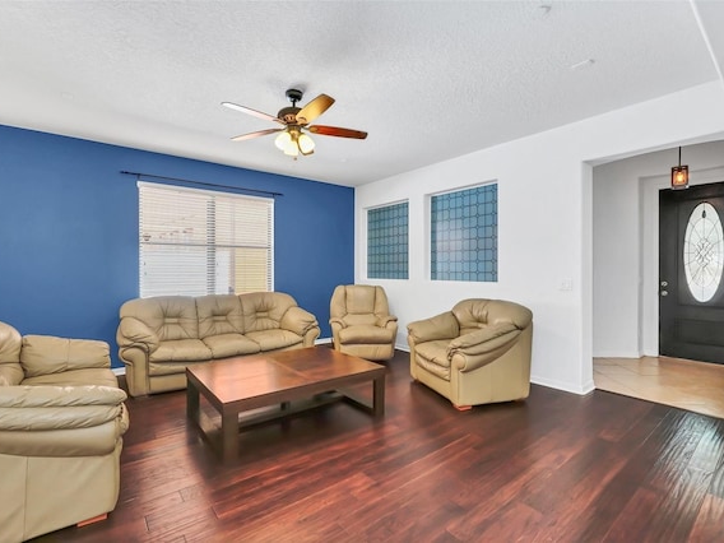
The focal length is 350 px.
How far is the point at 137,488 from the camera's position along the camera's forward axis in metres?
2.03

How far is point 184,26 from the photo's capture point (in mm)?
2106

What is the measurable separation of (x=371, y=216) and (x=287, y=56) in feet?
13.4

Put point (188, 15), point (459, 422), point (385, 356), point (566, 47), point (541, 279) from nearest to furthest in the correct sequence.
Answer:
point (188, 15), point (566, 47), point (459, 422), point (541, 279), point (385, 356)

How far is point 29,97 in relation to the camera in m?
2.96

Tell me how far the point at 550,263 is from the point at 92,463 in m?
4.21

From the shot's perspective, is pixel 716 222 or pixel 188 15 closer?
pixel 188 15

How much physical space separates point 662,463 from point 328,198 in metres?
5.19

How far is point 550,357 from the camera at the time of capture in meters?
3.96

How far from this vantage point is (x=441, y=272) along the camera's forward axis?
5.28m

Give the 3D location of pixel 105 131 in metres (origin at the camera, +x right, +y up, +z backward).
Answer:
(-2.80, 1.52, -3.74)

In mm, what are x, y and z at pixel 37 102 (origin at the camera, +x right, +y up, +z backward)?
(-2909, 1510, -3054)

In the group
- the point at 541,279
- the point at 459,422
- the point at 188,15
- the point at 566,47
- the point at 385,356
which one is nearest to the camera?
the point at 188,15

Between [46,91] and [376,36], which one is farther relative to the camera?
[46,91]

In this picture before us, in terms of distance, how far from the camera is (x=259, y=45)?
7.52 ft

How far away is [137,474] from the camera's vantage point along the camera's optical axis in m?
2.16

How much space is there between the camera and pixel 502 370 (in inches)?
134

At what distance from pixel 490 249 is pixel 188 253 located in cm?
404

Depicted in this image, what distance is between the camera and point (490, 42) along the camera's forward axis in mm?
2340

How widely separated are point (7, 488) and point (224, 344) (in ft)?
7.82

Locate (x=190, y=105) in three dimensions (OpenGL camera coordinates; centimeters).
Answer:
(-156, 150, -314)

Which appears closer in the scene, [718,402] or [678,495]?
[678,495]

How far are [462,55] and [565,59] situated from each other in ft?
2.46
